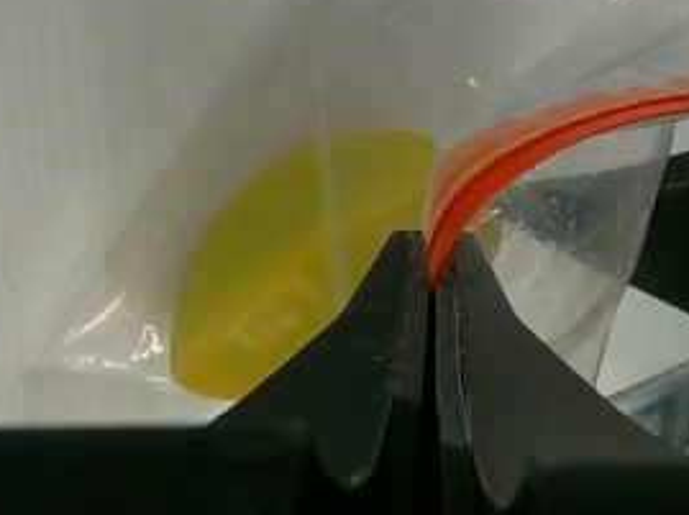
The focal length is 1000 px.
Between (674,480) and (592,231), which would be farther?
(592,231)

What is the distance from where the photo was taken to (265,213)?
28.9cm

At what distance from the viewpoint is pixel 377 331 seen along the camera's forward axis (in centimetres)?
10.5

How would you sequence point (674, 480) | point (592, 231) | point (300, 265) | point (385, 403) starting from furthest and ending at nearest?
point (300, 265), point (592, 231), point (385, 403), point (674, 480)

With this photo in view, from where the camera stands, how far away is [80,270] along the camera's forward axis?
0.270 metres

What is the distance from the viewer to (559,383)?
92mm

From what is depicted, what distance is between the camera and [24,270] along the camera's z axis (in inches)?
10.29

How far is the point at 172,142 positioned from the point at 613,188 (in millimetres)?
115

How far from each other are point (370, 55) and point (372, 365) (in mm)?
205

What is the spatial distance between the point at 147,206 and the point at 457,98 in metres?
0.104

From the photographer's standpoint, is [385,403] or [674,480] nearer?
[674,480]

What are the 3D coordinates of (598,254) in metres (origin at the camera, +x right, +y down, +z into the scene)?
(0.069, -0.001, 0.270)

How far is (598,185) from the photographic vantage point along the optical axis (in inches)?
9.79

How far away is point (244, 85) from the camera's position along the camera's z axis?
10.69 inches

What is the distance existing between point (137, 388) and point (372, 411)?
8.70 inches

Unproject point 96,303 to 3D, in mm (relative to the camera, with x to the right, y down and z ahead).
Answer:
(-66, 12, 277)

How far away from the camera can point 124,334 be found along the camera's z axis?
0.941 feet

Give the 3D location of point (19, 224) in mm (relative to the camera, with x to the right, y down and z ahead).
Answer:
(-80, -9, 255)

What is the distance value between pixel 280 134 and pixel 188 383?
0.246 ft

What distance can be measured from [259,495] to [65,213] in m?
0.236

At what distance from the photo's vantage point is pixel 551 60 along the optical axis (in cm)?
32.6

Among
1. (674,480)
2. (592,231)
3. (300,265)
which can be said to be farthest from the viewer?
(300,265)
